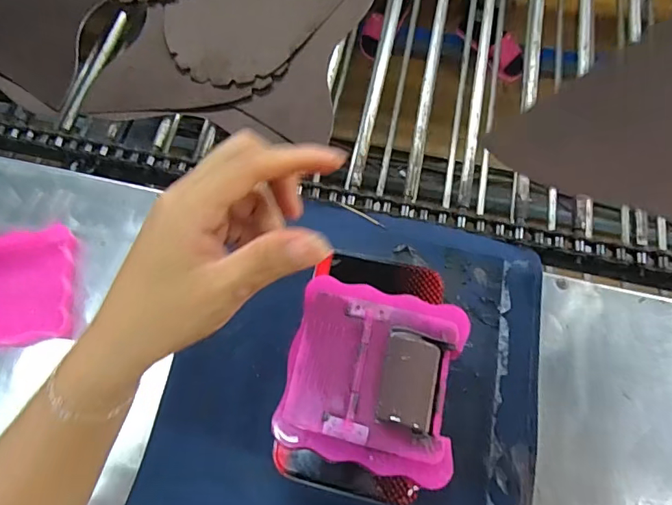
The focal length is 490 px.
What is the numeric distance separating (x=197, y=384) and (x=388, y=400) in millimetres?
191

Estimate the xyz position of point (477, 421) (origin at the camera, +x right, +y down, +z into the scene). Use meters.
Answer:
(0.115, 0.138, 0.423)

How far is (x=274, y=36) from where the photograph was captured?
1.887 ft

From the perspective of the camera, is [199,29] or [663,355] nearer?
[663,355]

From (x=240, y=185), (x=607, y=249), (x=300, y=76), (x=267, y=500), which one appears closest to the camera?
(x=240, y=185)

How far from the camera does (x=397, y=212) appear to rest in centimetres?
51.3

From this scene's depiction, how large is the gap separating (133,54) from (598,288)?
56.8cm

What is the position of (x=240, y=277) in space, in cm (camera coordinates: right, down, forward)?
(-4.1, 1.0, 20.3)

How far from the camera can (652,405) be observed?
434 millimetres

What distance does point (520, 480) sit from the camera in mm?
411

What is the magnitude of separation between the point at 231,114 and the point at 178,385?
0.974ft

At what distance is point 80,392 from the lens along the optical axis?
22.9cm

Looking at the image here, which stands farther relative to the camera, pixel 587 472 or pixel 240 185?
pixel 587 472

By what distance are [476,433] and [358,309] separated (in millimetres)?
179

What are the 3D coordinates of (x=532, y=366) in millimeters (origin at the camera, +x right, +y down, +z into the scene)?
(167, 96, 442)

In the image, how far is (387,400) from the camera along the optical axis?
306 mm

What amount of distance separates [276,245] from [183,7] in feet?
1.713

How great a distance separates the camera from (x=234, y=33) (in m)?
0.574

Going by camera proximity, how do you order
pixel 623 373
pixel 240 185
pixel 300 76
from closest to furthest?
pixel 240 185
pixel 623 373
pixel 300 76

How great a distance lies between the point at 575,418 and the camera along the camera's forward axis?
0.432 metres

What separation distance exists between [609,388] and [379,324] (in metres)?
0.245

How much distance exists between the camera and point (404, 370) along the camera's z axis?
0.312 meters
